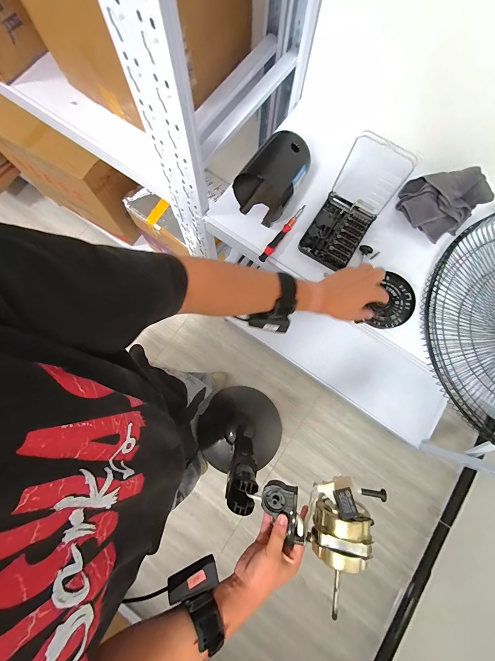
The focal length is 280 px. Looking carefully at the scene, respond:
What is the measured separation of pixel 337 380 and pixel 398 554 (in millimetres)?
856

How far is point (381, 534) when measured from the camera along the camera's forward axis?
1368 mm

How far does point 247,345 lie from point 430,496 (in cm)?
113.6

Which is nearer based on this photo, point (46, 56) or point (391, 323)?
point (391, 323)

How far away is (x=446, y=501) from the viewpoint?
125.4 centimetres

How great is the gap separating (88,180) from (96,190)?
46mm

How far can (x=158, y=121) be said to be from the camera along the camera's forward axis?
0.443 metres

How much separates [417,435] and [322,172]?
3.857 ft

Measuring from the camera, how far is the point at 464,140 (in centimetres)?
59.9

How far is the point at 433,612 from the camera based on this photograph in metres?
1.102

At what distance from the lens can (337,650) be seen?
1.164 metres

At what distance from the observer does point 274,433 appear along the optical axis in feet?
4.204

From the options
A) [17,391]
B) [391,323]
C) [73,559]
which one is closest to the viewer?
[17,391]

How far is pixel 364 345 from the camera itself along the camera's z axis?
1.267 meters

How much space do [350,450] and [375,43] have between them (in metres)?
1.410

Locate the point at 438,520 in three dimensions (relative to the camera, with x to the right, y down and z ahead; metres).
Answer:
(0.870, 0.863, 1.250)

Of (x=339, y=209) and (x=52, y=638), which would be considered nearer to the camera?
(x=52, y=638)

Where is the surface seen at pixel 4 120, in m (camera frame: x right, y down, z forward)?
(-0.936, -0.806, 1.060)

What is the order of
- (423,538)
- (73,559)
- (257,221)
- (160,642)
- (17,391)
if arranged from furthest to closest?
1. (423,538)
2. (257,221)
3. (160,642)
4. (73,559)
5. (17,391)

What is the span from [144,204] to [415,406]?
1427mm

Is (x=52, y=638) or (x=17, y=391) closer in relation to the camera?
(x=17, y=391)

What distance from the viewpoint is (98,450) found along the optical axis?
9.23 inches

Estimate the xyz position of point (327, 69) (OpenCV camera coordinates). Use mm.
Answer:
(174, -570, 600)
